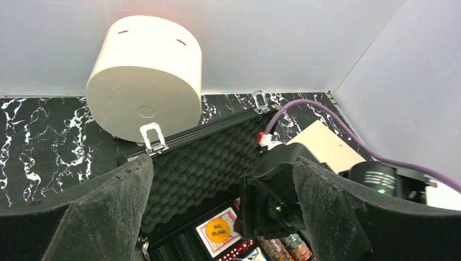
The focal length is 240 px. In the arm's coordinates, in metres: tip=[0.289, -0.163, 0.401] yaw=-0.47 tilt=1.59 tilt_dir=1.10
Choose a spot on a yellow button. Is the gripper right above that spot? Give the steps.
Yellow button: pixel (218, 231)
Spot straight below the gripper: below the picture
Error right in the picture ≈ 0.081 m
Error up in the picture ≈ 0.075 m
Picture right, in the arm's axes = (cos(yaw), sin(yaw)) = (cos(-0.47), sin(-0.47)) = (0.892, -0.453)
Picture up, in the arm's axes = (-sin(yaw), cos(yaw)) = (0.453, 0.892)
Move = error right × picture right + error up × picture up = 0.081 × (0.892, -0.453) + 0.075 × (0.453, 0.892) = (0.106, 0.030) m
New position = tip + move = (0.289, -0.163) + (0.106, 0.030) = (0.395, -0.133) m
Distance to move = √(0.106² + 0.030²) = 0.110 m
Lined up (within 0.02 m)? 0.110 ≥ 0.02, so no
